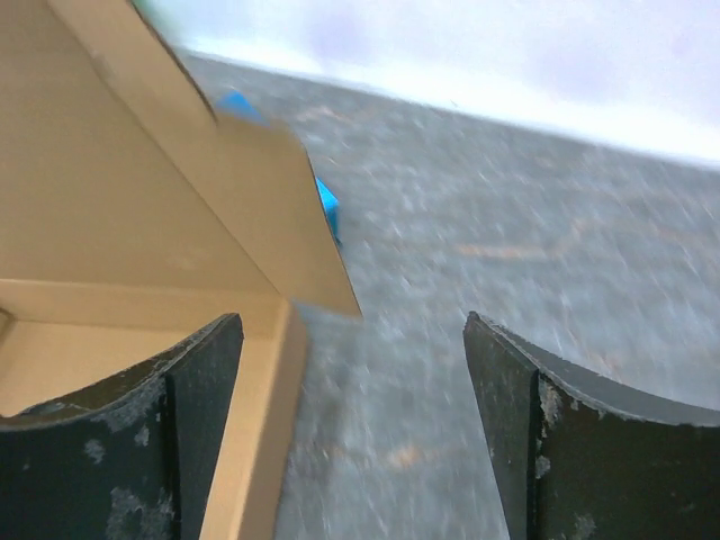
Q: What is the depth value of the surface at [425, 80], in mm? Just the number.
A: 482
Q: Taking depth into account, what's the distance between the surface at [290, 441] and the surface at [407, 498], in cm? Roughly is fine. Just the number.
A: 8
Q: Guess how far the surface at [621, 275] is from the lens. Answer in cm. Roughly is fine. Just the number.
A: 33
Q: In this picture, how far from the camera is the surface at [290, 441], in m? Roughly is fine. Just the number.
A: 0.29
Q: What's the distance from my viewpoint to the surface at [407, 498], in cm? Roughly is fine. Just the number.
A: 26
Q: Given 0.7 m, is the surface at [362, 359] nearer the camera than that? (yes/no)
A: Yes.
